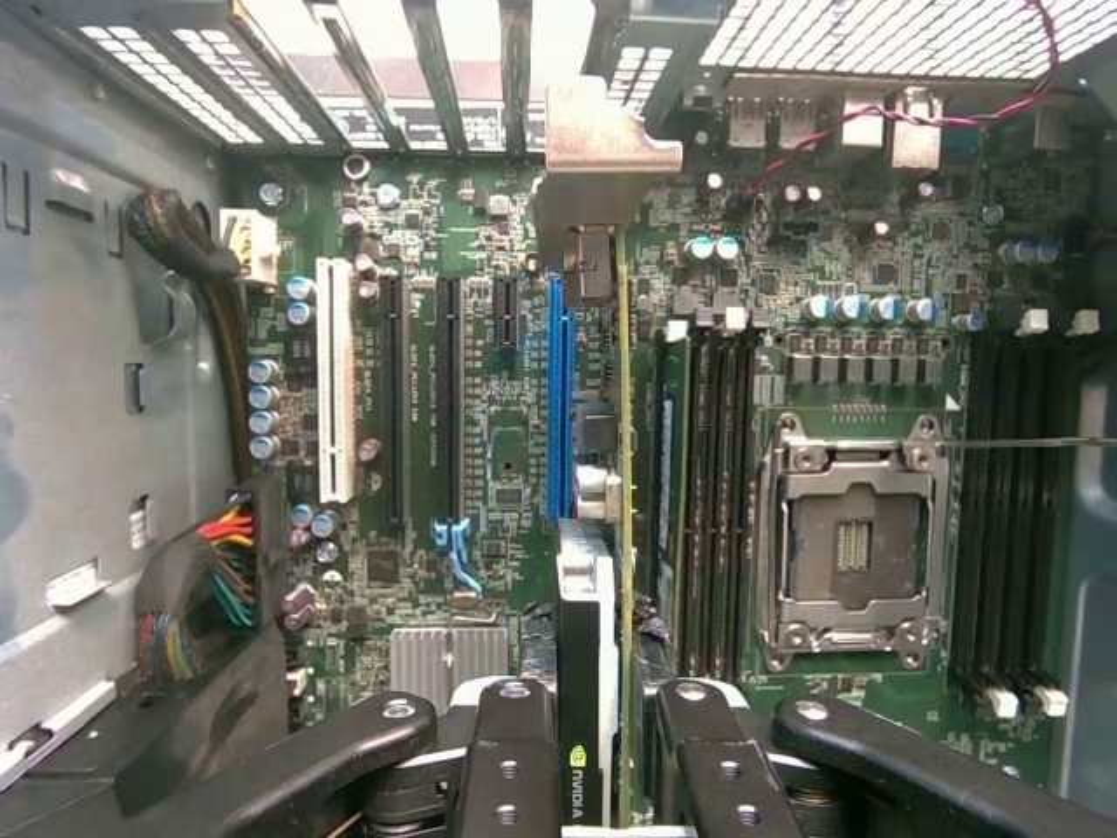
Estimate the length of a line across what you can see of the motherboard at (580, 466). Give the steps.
True span ≈ 30.6 cm
Edges: (276, 472), (1063, 458)
Span in pixels = √((1063 − 276)² + (472 − 458)²) = 787 px
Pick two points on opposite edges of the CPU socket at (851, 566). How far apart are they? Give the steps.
True span ≈ 8.4 cm
Edges: (850, 651), (853, 440)
Span in pixels = √((853 − 850)² + (651 − 440)²) = 211 px
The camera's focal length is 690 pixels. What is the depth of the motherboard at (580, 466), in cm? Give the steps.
Distance = focal length × true span ÷ span in pixels = 690 × 30.6 ÷ 787 = 26.8 cm
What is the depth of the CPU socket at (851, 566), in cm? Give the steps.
Distance = focal length × true span ÷ span in pixels = 690 × 8.4 ÷ 211 = 27.5 cm
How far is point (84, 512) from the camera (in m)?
0.171
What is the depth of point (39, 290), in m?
0.155
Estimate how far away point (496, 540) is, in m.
0.263
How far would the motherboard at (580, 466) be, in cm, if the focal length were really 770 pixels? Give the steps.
Distance = focal length × true span ÷ span in pixels = 770 × 30.6 ÷ 787 = 29.9 cm
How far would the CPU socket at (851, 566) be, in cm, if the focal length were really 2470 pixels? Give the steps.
Distance = focal length × true span ÷ span in pixels = 2470 × 8.4 ÷ 211 = 98.3 cm
